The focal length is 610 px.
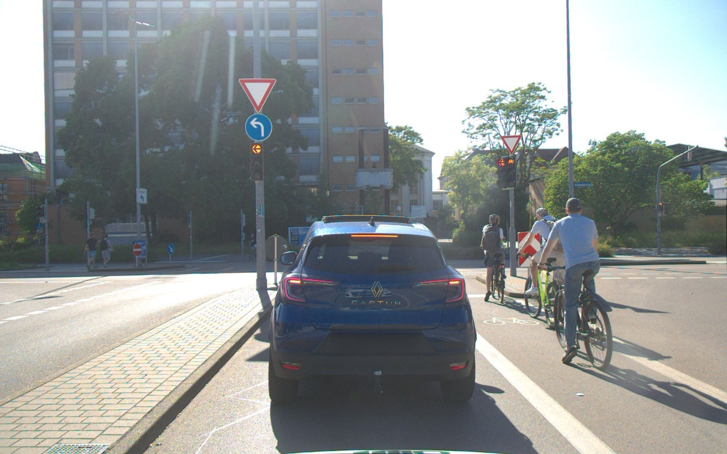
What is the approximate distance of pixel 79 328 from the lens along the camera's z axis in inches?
380

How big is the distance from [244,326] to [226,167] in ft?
152

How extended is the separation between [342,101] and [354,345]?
76.5 metres

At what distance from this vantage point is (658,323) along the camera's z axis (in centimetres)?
979

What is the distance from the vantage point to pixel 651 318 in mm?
10190

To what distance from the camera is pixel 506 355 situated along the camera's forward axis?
737 cm

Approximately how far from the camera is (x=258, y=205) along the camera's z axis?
183 feet

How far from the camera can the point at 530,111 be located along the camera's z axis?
69.5 meters

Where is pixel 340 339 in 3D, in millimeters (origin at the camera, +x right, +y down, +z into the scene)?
(-223, 871, 4796)

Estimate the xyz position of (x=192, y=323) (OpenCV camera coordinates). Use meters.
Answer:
(-2.52, 1.36, 8.69)

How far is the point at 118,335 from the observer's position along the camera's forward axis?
8630mm

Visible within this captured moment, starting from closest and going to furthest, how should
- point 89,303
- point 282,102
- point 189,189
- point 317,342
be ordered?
1. point 317,342
2. point 89,303
3. point 189,189
4. point 282,102

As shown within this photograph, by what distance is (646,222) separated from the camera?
2211 inches

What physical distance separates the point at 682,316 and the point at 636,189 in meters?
33.3

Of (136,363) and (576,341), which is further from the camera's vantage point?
(576,341)

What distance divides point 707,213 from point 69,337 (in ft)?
196

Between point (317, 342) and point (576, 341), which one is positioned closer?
point (317, 342)

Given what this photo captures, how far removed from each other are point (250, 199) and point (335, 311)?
159 ft

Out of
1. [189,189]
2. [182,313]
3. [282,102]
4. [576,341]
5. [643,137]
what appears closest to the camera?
[576,341]

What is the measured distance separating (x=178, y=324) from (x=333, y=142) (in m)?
71.7

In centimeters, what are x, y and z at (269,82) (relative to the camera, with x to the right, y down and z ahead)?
(-227, -303, 1380)

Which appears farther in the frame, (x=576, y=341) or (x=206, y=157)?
(x=206, y=157)

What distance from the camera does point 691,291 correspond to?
45.8 feet
